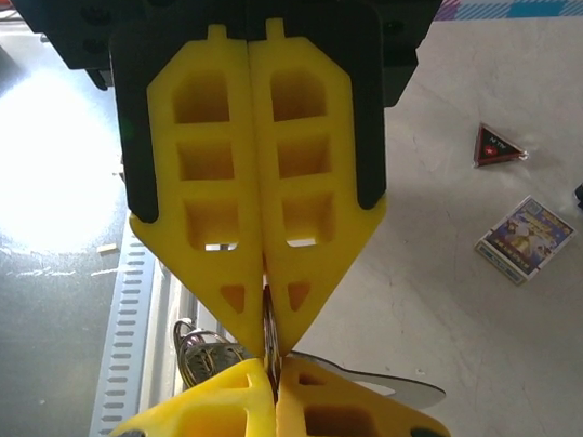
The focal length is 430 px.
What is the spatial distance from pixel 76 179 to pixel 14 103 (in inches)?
6.80

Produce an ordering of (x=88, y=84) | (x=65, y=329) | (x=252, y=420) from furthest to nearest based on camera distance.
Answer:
(x=88, y=84), (x=65, y=329), (x=252, y=420)

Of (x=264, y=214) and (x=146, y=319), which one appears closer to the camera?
(x=264, y=214)

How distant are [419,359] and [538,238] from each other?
0.595 ft

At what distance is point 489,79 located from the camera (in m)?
0.600

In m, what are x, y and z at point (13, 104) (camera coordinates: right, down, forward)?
(-0.380, -0.156, 0.559)

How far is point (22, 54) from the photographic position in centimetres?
61.1

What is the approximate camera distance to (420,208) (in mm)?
491

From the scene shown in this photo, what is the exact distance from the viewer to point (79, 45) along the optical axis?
10.2 centimetres

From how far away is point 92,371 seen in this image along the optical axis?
390mm

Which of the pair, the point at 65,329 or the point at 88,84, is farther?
the point at 88,84

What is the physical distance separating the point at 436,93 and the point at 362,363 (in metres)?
0.378

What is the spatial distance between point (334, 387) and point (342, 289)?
36.7 centimetres

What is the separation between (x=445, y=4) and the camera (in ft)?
2.314

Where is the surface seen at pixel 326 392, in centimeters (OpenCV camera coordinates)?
(0.6, 3.1, 7.5)

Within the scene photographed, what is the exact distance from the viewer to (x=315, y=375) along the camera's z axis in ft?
0.267

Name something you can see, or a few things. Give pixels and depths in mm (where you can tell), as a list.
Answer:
- silver key (386, 383): 393 mm
- card (524, 237): 451 mm
- keyring (269, 320)

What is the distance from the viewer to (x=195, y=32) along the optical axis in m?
0.080
